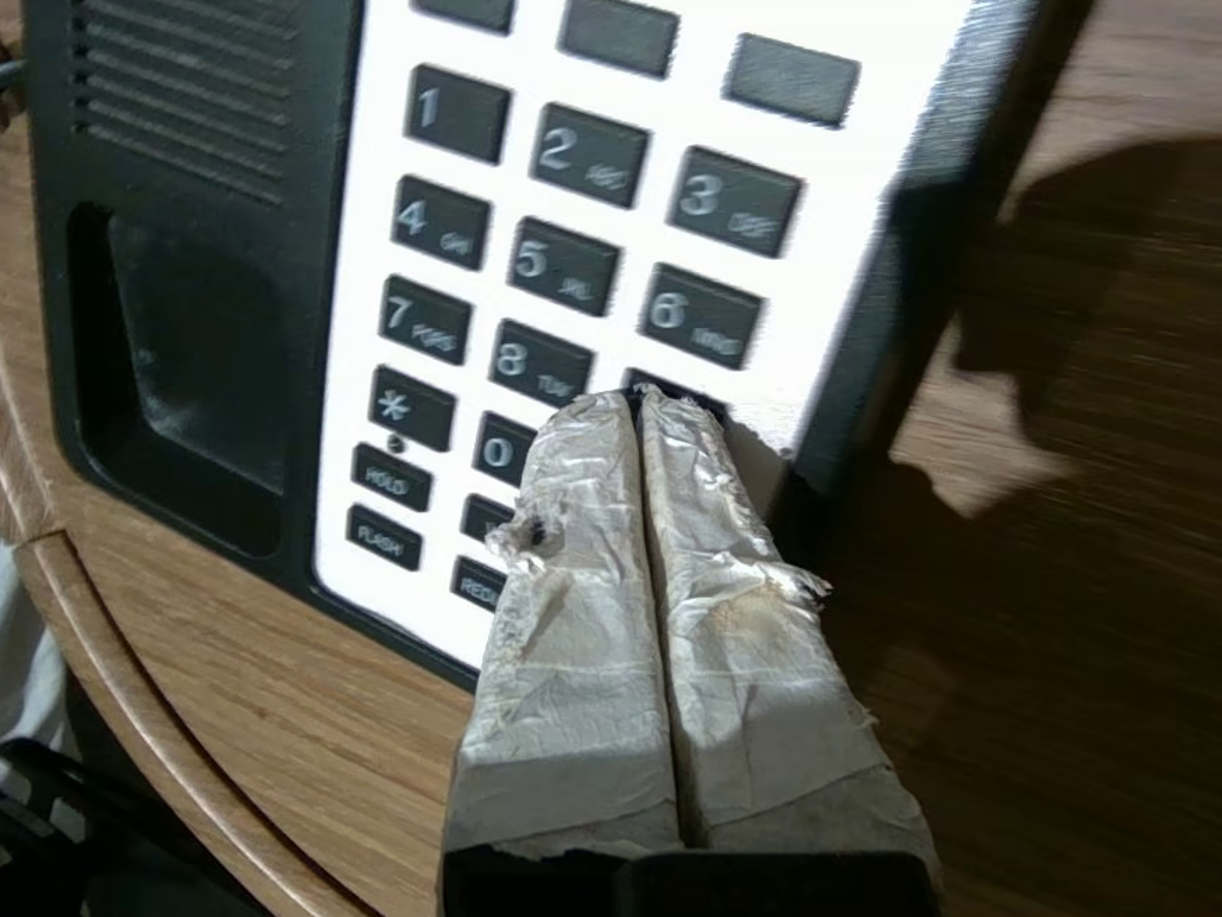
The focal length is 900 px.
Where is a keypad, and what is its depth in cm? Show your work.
Position in the image: (567, 261)
Edges: (515, 250), (611, 282)
Size in pixels = √((611 - 515)² + (282 - 250)²) = 101 px
Actual size ≈ 1.4 cm
Distance from the camera = focal length · actual size / size in pixels = 900 · 1.4 / 101 = 12.5 cm
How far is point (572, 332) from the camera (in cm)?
12.3
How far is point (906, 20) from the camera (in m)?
0.094
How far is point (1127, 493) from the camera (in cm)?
13.1
